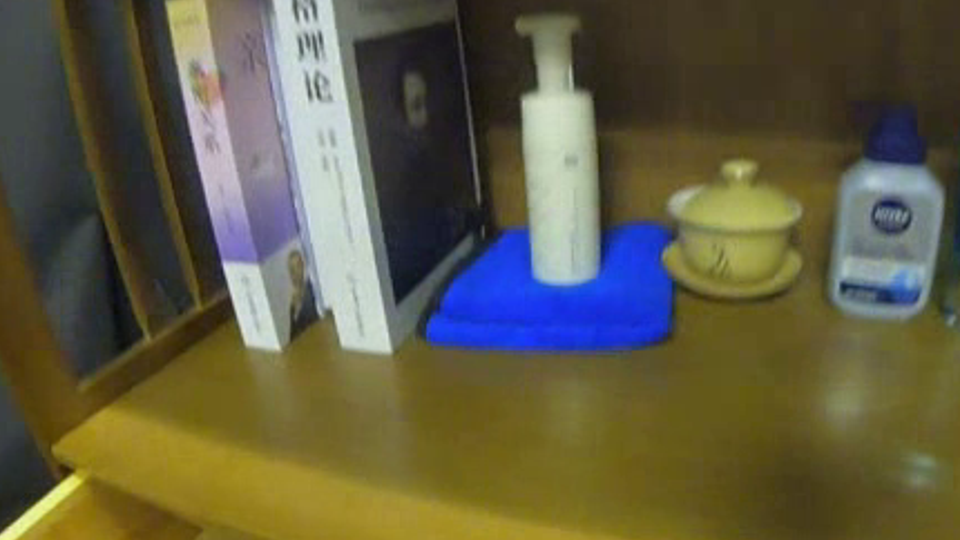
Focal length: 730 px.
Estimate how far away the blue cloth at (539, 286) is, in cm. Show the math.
Actual size ≈ 12.7 cm
Edge pixels: (447, 286), (673, 286)
Size in the image = 673 - 447 = 226 px
Distance = focal length * actual size / size in the image = 730 * 12.7 / 226 = 41.0 cm
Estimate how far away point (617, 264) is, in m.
0.444
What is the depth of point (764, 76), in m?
0.421
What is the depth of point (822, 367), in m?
0.345
